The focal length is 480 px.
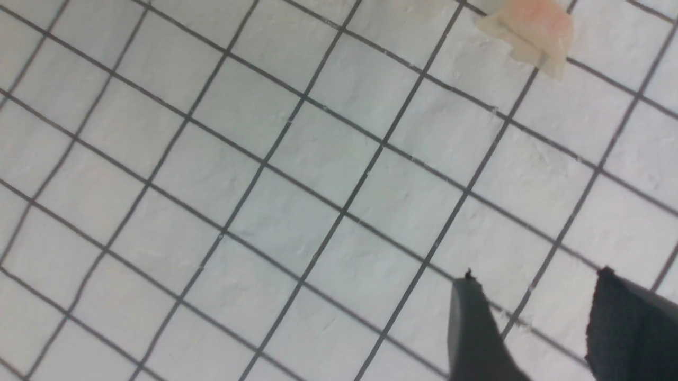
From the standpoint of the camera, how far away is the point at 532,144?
23.7 cm

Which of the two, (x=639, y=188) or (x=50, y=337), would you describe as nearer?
(x=639, y=188)

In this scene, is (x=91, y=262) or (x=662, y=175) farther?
(x=91, y=262)

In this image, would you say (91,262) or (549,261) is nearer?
(549,261)

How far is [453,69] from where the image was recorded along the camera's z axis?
0.245 metres

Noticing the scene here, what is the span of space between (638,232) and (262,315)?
185 millimetres

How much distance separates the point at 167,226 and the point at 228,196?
0.116 feet

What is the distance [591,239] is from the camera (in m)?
0.230

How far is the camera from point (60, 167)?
25.9 cm

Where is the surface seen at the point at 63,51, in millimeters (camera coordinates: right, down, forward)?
(-157, -82, 266)

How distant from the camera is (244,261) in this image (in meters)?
0.244

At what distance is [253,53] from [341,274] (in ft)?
0.411

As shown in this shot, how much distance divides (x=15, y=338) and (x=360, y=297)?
0.183m

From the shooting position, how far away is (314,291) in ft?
0.785

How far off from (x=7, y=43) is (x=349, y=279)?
9.20 inches

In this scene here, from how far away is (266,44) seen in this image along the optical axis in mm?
256

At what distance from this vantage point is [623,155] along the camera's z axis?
0.233 meters

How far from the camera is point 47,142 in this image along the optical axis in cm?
26.1

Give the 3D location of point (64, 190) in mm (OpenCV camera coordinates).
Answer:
(-151, -5, 257)

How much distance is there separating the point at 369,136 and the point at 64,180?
0.164 m

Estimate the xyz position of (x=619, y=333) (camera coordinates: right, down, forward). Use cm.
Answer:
(5.3, 2.7, 9.5)
